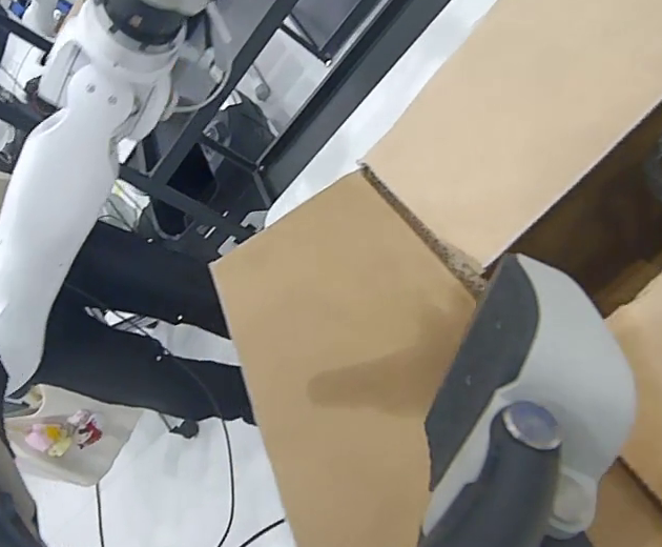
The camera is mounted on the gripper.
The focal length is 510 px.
Of point column 88, row 382 and point column 357, row 450, the one nearer the lens is point column 357, row 450.
From the viewpoint of this photo, the box at pixel column 541, row 104 is 0.267 metres away.
Checking point column 159, row 52 against point column 407, row 457, the farther from the camera turns out to be point column 159, row 52.
Checking point column 432, row 56 against point column 411, row 343, the farther from the camera turns out to be point column 432, row 56.
Looking through the camera, point column 153, row 60 is about 0.364 metres away.
